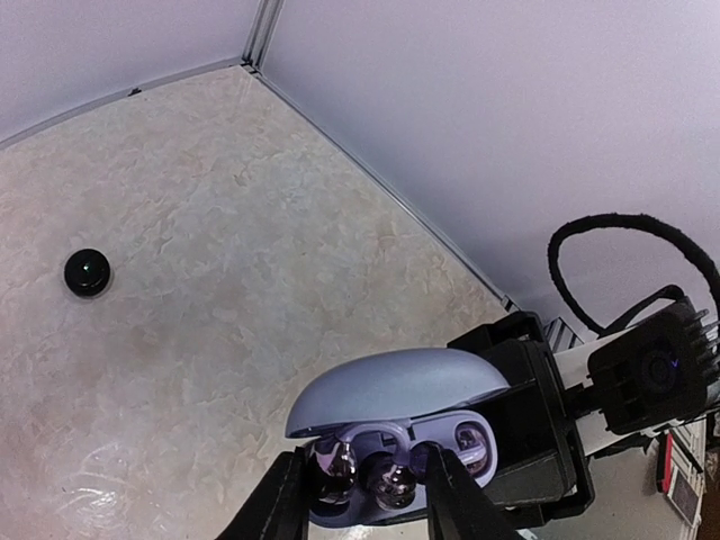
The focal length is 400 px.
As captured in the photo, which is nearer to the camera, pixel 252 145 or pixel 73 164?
pixel 73 164

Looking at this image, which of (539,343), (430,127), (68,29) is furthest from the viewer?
(430,127)

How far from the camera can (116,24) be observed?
400mm

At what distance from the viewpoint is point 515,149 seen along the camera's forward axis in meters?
0.513

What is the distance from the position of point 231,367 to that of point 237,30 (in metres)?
0.584

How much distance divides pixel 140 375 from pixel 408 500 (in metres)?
0.314

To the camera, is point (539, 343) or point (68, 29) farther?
point (68, 29)

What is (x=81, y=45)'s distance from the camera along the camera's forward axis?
1.247ft

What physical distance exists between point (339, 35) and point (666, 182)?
0.537 m

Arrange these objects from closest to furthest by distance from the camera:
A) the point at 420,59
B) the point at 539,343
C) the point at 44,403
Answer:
the point at 539,343
the point at 44,403
the point at 420,59

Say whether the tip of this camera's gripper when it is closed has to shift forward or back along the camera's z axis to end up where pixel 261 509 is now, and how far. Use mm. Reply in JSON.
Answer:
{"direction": "back", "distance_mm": 29}

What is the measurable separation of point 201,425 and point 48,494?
161 mm

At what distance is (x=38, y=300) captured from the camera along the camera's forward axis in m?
0.301

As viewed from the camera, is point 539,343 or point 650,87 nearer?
point 539,343

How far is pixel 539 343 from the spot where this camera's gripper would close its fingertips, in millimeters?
108

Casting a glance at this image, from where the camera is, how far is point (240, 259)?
0.426 m

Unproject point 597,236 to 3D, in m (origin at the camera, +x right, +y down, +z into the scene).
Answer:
(0.340, -0.049, 0.502)

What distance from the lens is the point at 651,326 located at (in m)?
0.103

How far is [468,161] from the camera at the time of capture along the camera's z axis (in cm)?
56.8

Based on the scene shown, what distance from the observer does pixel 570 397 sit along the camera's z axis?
0.150m

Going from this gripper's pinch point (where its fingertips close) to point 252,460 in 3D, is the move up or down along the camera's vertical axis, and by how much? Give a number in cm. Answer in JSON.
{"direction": "down", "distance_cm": 12.0}

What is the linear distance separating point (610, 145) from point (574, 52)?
129 millimetres

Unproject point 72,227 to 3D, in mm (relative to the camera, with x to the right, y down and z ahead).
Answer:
(-316, -47, 355)

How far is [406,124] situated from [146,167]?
0.387 metres

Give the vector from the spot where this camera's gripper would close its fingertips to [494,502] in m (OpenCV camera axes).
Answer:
(0.045, 0.031, 0.024)

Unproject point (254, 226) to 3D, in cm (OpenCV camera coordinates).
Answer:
(-12.6, -5.2, 45.8)

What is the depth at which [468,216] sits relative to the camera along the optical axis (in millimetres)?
616
